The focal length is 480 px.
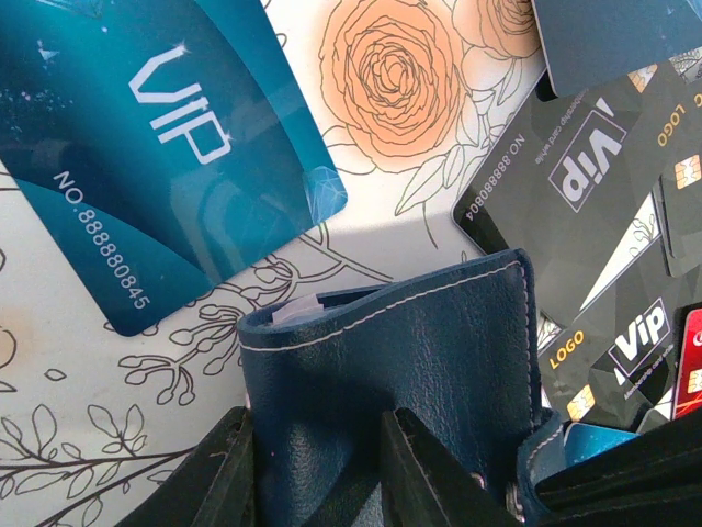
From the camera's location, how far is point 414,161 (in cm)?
11.1

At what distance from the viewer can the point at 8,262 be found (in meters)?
0.07

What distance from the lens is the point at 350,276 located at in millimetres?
106

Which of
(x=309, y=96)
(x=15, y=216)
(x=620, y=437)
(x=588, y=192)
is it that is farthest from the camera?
(x=620, y=437)

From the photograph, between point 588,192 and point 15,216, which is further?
point 588,192

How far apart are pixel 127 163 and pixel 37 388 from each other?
4.2 cm

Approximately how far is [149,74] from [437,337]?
0.07m

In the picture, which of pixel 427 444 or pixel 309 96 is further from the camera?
pixel 309 96

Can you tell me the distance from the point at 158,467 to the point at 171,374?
0.02 meters

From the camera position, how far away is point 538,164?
0.424 ft

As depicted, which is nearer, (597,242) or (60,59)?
(60,59)

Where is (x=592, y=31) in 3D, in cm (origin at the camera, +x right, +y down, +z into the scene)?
(6.5, -6.3, 13.3)

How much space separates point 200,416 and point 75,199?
0.05 m

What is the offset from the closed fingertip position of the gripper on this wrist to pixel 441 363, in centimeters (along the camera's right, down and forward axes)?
(2.4, -1.3, 0.5)

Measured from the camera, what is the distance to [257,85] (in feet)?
0.30

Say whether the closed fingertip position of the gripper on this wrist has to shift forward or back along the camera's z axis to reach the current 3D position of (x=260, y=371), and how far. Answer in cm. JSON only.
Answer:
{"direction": "back", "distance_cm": 1.8}

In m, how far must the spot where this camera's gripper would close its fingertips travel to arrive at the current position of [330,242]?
0.04

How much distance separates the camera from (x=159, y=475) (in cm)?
9.0

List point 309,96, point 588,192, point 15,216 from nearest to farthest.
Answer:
point 15,216 → point 309,96 → point 588,192

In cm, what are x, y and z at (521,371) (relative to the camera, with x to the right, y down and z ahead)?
(4.0, 2.5, 11.5)

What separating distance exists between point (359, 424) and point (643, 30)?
0.14 metres

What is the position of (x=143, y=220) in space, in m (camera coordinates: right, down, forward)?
(-0.038, -0.008, 0.083)

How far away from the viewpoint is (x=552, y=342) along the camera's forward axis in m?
0.14

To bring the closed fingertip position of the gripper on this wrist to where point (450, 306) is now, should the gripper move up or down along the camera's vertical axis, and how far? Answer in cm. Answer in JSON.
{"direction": "up", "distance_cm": 2.5}

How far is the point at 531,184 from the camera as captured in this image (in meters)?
0.13

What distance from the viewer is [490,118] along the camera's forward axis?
121mm
